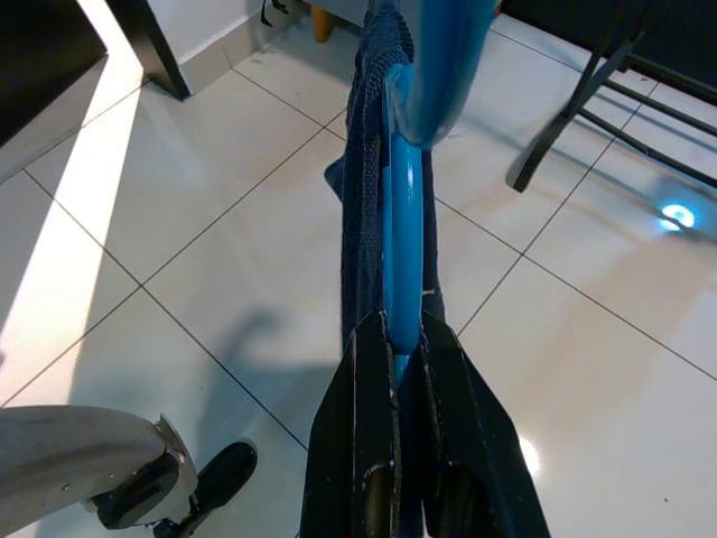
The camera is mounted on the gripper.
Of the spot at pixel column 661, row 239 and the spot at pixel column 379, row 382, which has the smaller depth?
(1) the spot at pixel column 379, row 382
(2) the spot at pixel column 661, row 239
1
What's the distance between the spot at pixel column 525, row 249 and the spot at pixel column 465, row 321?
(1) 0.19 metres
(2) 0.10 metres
1
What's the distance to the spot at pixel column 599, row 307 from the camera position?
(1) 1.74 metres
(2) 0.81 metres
2
